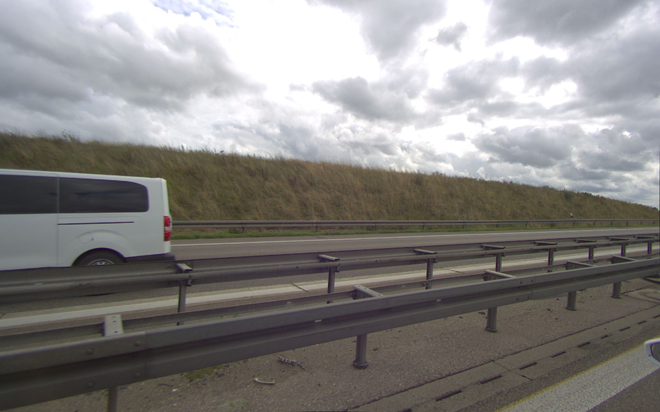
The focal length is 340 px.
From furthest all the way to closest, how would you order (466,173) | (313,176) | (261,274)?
(466,173) → (313,176) → (261,274)

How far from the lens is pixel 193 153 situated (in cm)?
2729

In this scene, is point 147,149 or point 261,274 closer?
point 261,274

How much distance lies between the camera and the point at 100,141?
956 inches

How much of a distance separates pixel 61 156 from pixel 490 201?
4149 cm

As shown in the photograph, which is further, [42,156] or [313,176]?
[313,176]

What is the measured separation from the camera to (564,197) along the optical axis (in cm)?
5498

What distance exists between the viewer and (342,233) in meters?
16.8

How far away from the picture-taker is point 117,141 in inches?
988

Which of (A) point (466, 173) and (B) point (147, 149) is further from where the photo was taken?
(A) point (466, 173)

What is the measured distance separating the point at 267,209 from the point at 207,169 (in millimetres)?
20798

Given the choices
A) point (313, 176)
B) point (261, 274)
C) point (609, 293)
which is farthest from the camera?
point (313, 176)

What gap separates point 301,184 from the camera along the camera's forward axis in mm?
28736

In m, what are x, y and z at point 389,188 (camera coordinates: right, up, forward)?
(5.66, 1.88, 33.46)

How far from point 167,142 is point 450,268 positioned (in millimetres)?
24936

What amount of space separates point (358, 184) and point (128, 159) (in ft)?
61.0

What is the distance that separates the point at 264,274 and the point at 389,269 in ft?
12.5

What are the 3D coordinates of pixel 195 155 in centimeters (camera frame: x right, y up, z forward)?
(-1099, 408, 2711)

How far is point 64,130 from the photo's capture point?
23172 millimetres

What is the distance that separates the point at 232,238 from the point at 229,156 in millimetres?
23212

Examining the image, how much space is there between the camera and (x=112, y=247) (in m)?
5.31

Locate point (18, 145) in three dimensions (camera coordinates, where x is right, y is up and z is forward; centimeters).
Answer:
(-1928, 373, 2080)

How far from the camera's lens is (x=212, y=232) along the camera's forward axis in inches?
240
